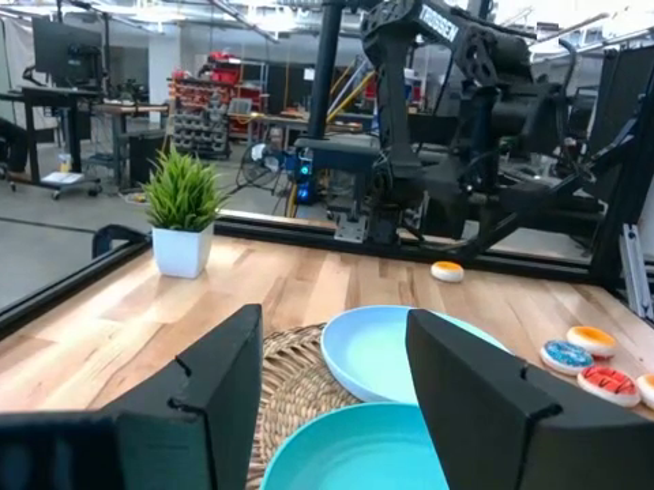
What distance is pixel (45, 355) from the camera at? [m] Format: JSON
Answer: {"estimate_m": 0.365}
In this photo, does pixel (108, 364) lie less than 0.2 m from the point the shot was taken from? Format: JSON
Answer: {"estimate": false}
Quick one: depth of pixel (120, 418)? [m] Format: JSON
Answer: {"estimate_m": 0.035}
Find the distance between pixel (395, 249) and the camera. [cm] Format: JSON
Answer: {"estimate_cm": 69.5}
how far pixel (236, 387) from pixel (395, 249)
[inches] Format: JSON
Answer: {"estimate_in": 24.9}
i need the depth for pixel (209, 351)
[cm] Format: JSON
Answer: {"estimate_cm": 7.7}
